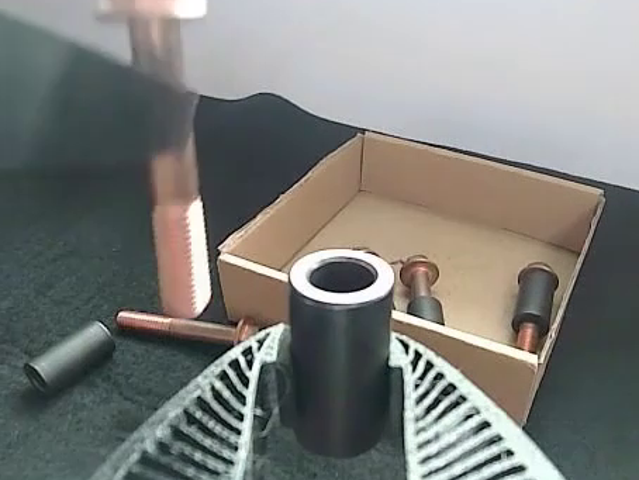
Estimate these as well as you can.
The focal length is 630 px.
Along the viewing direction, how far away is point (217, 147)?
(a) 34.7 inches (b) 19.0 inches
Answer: b
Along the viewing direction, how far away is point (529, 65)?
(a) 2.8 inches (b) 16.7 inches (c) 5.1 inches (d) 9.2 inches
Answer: b
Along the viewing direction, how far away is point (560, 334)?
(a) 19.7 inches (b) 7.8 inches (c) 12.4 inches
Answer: c
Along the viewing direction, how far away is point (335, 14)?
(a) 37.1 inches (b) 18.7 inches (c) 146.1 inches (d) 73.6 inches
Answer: b
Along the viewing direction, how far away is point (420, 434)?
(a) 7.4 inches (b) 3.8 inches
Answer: b
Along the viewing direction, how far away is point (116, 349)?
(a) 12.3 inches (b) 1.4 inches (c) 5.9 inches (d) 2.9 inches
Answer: a
